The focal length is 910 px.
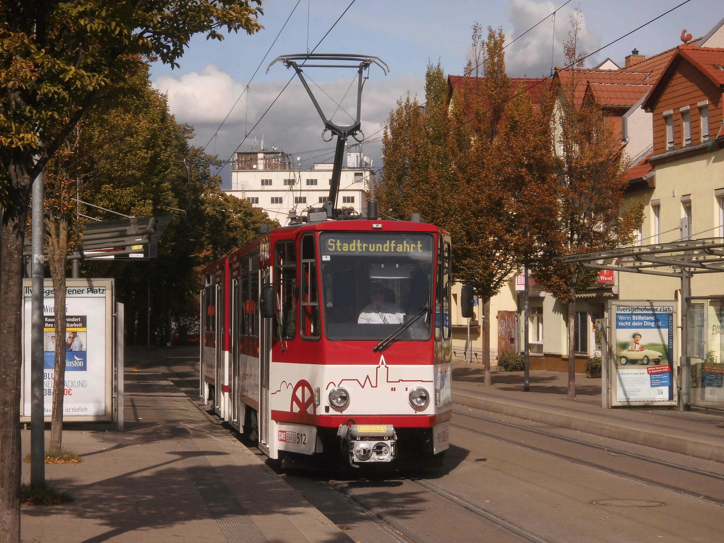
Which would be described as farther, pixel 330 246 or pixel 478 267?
pixel 478 267

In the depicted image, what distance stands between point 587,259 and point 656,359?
368cm

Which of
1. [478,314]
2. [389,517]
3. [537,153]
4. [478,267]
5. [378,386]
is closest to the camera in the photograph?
[389,517]

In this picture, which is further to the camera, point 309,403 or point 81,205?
point 81,205

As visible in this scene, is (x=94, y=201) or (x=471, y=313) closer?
(x=471, y=313)

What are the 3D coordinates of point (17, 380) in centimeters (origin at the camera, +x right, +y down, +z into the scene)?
(-234, 74, 620)

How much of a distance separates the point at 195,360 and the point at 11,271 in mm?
44749

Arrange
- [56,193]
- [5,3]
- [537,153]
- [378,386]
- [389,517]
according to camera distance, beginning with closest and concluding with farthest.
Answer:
[5,3]
[389,517]
[378,386]
[56,193]
[537,153]

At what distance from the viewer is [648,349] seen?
20344 millimetres

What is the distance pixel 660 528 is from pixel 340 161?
39.6ft

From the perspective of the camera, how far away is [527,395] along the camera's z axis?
83.3ft

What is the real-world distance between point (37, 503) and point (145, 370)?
3250 cm

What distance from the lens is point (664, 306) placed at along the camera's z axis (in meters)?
20.5

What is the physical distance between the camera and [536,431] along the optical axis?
17438mm

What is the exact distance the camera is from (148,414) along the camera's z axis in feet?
66.9

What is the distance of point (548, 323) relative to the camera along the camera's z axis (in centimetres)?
3941

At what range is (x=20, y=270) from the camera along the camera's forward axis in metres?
6.12

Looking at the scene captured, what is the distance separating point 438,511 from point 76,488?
3.92m

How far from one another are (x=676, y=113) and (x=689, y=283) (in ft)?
34.4

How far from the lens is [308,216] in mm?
12758

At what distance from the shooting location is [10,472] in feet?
19.9

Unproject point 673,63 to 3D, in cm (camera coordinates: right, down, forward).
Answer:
(978, -655, 2870)

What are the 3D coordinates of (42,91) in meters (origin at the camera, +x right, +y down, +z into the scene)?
(-2.20, -1.24, 6.29)
